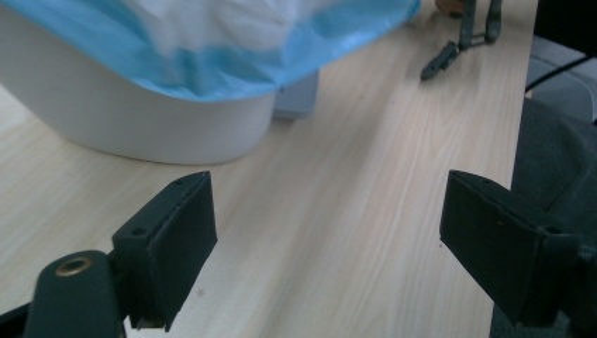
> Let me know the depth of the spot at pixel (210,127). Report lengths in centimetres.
Around 19.0 cm.
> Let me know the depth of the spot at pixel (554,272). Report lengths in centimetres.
Around 6.4 cm.
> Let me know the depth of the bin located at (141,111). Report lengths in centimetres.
Around 17.4 cm.
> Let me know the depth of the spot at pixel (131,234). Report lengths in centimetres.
Around 6.5 cm.
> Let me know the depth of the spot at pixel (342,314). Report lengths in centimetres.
Around 19.8 cm.
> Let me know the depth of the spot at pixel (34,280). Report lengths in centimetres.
Around 18.3 cm.
